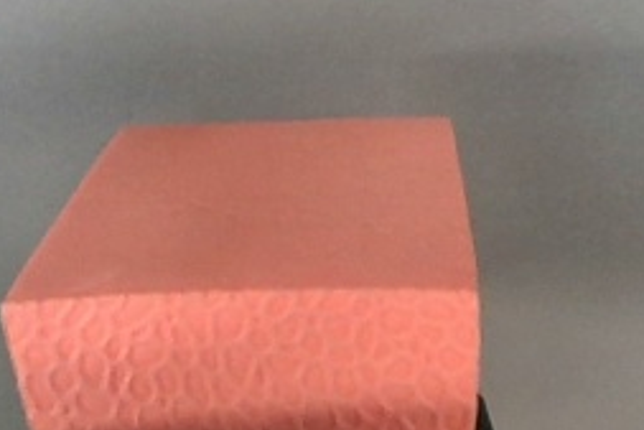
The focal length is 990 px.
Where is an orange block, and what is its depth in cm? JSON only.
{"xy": [240, 316], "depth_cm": 11.7}
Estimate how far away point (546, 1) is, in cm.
24.3
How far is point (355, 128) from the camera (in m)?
0.17
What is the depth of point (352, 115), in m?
0.25
